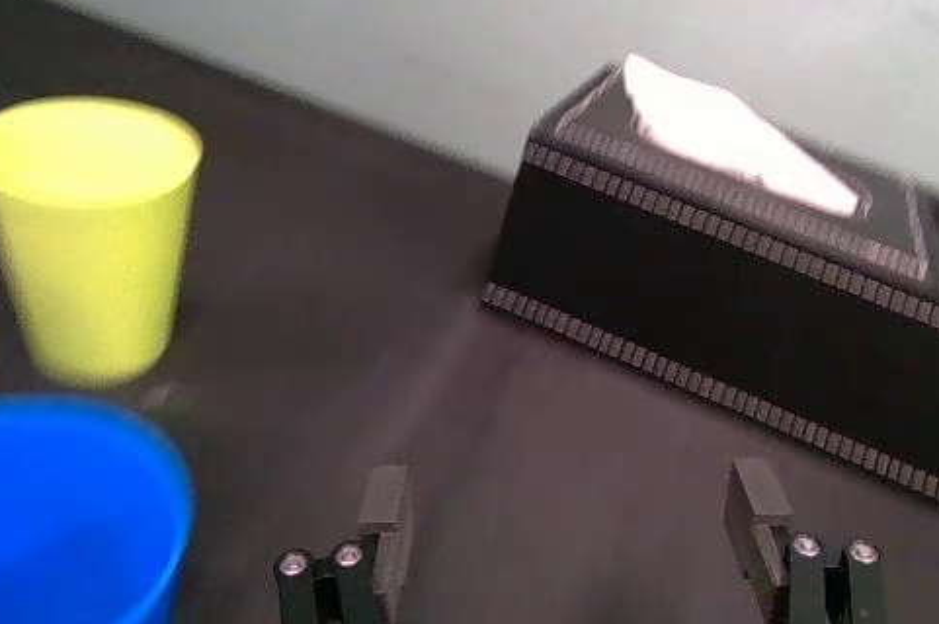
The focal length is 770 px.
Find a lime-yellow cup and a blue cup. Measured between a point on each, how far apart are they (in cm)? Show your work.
Lime-yellow cup: pixel (86, 180), depth ≈ 27.2 cm
Blue cup: pixel (41, 509), depth ≈ 17.2 cm
Gap across the image ≈ 10.3 cm
Depth gap = 27.2 − 17.2 = 10.0 cm
Total distance = √(gap across the image² + depth gap²) = √(10.3² + 10.0²) = 14.4 cm
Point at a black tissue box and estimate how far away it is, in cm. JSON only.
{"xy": [914, 336], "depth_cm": 29.7}
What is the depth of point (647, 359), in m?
0.348
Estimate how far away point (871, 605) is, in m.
0.146
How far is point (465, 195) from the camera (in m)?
0.455
